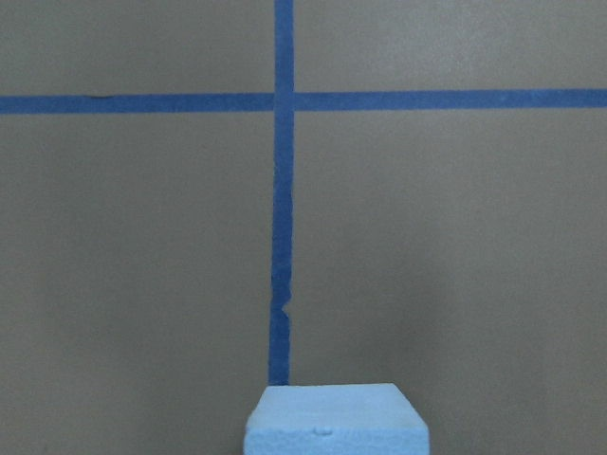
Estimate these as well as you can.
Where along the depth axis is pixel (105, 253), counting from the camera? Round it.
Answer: Maybe 9 inches.
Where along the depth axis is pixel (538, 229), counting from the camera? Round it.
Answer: Maybe 8 inches.
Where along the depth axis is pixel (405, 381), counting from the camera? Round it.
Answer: Maybe 8 inches.
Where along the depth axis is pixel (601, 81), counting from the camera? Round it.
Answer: Maybe 9 inches.
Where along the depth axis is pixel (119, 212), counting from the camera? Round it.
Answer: Maybe 9 inches.
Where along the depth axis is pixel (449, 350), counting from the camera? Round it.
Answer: Maybe 8 inches.
